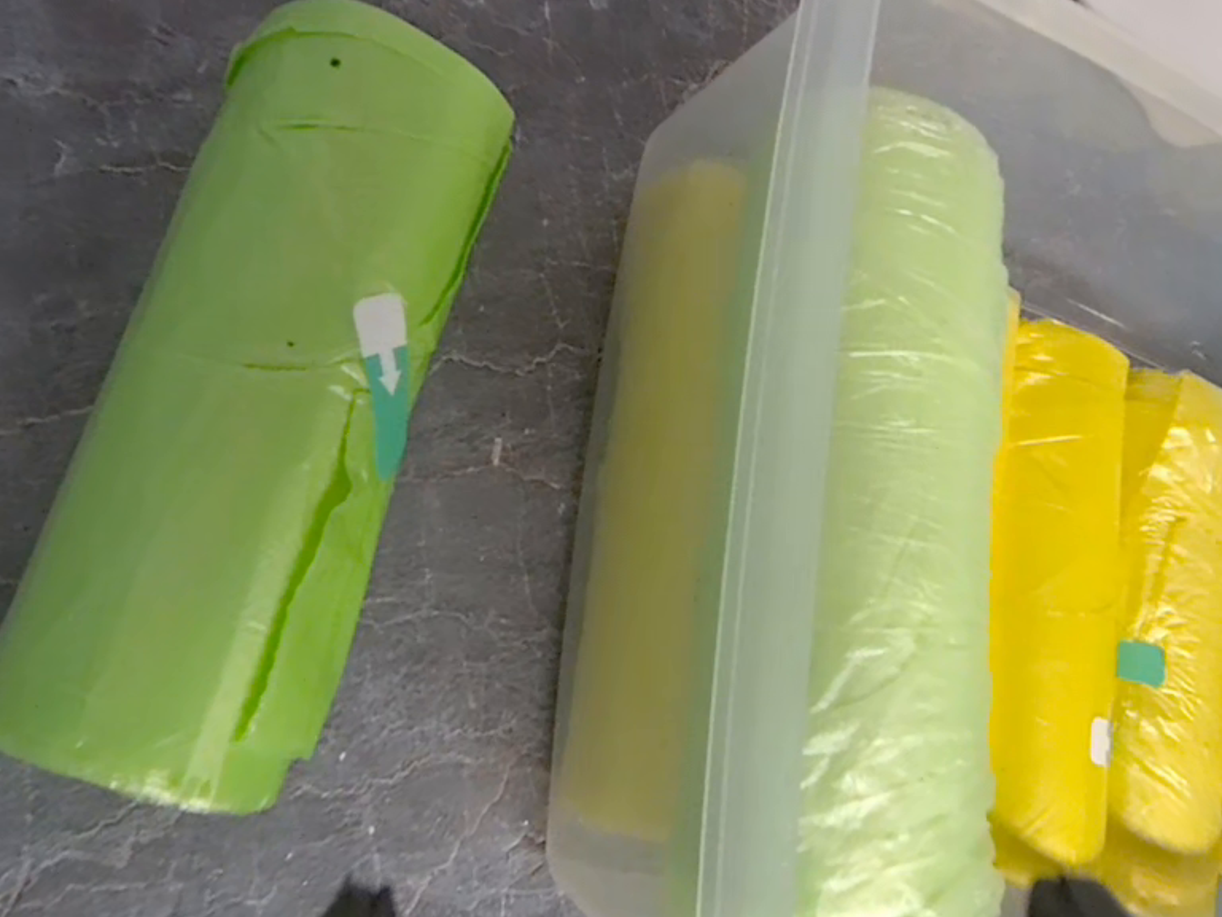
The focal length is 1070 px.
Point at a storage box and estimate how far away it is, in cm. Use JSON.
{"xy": [1190, 236], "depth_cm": 30.9}
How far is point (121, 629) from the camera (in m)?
0.156
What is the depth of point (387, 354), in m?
0.181
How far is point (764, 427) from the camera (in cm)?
16.9
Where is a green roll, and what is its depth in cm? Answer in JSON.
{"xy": [183, 613], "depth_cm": 15.9}
